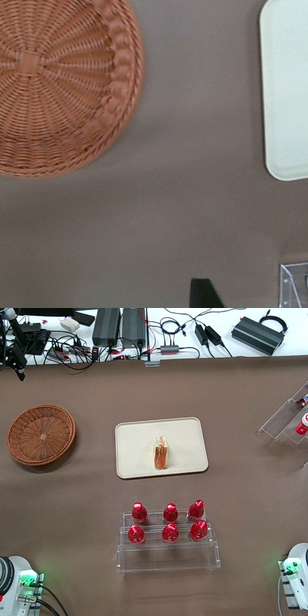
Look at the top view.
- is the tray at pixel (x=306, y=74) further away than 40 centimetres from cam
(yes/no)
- Yes.
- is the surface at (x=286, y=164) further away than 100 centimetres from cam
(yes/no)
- No.
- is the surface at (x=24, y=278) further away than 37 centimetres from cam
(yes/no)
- Yes.
